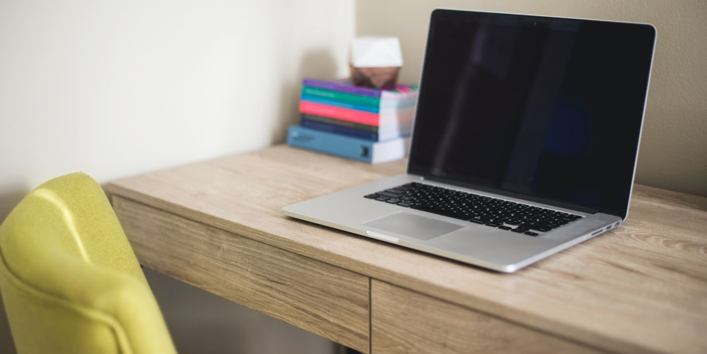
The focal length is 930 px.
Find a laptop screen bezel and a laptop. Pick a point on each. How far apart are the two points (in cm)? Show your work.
Laptop screen bezel: pixel (510, 193), depth ≈ 117.7 cm
Laptop: pixel (509, 142), depth ≈ 119.0 cm
Gap across the image ≈ 6.5 cm
Depth gap = 119.0 − 117.7 = 1.3 cm
Distance = √(gap across the image² + depth gap²) = √(6.5² + 1.3²) = 6.6 cm
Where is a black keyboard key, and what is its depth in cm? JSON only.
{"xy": [439, 211], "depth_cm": 111.4}
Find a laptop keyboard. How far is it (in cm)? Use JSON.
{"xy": [475, 207], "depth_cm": 112.4}
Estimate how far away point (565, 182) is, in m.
1.136
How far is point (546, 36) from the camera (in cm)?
115.7
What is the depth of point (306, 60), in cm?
155.0
